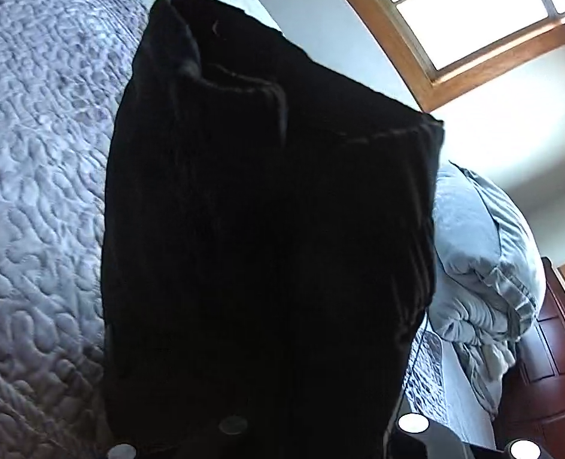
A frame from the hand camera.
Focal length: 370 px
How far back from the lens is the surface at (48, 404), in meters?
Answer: 0.20 m
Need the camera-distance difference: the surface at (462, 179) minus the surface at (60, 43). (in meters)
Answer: 1.15 m
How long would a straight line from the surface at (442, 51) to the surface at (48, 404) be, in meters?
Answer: 2.41 m
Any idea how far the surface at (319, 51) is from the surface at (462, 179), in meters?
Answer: 1.06 m
